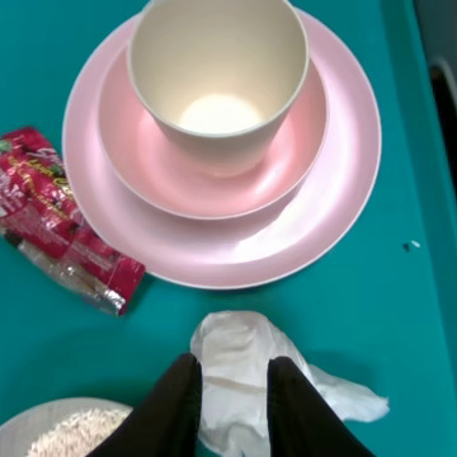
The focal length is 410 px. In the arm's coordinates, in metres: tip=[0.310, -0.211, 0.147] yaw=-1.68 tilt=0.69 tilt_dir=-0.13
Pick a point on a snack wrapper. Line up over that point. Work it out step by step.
Snack wrapper: pixel (8, 178)
Going straight down, the gripper lands at: (228, 350)
Gap right in the image ~ -0.131 m
Gap up in the image ~ 0.093 m
Image right, in the arm's axes = (cos(yaw), sin(yaw)) = (cos(-1.68), sin(-1.68)) = (-0.109, -0.994)
Image up, in the arm's axes = (-sin(yaw), cos(yaw)) = (0.994, -0.109)
Move = gap right * image right + gap up * image up = -0.131 * (-0.109, -0.994) + 0.093 * (0.994, -0.109) = (0.107, 0.120) m
Goal = tip + move = (0.310, -0.211) + (0.107, 0.120) = (0.417, -0.091) m
Length of the move = sqrt(0.107**2 + 0.120**2) = 0.161 m
Lined up already (within 0.02 m)? 0.161 >= 0.02, so no
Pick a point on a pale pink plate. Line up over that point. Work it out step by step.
Pale pink plate: pixel (239, 253)
Going straight down, the gripper lands at: (228, 350)
Gap right in the image ~ 0.005 m
Gap up in the image ~ 0.053 m
Image right, in the arm's axes = (cos(yaw), sin(yaw)) = (cos(-1.68), sin(-1.68)) = (-0.109, -0.994)
Image up, in the arm's axes = (-sin(yaw), cos(yaw)) = (0.994, -0.109)
Move = gap right * image right + gap up * image up = 0.005 * (-0.109, -0.994) + 0.053 * (0.994, -0.109) = (0.052, -0.011) m
Goal = tip + move = (0.310, -0.211) + (0.052, -0.011) = (0.362, -0.222) m
Length of the move = sqrt(0.052**2 + (-0.011)**2) = 0.053 m
Lined up already (within 0.02 m)? 0.053 >= 0.02, so no
